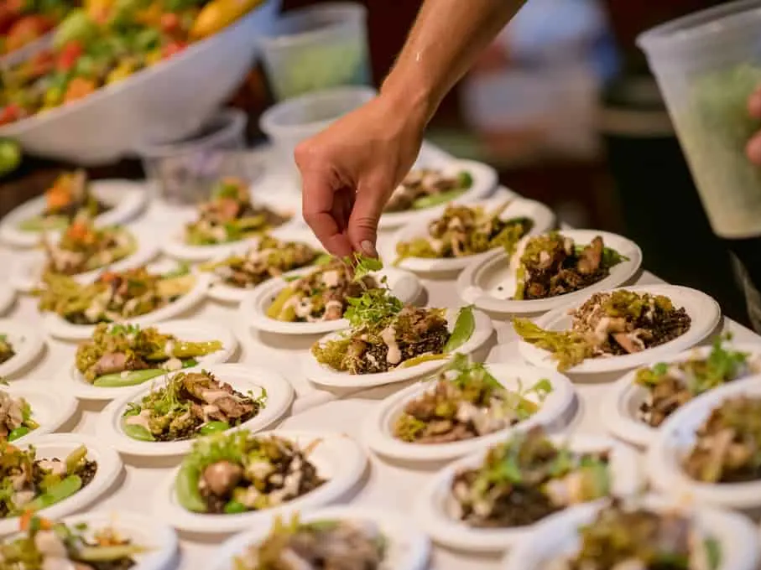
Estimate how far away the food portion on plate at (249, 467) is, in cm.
184.2
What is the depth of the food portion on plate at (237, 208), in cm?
328.7
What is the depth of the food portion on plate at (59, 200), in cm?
381.4
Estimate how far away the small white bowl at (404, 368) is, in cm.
217.0
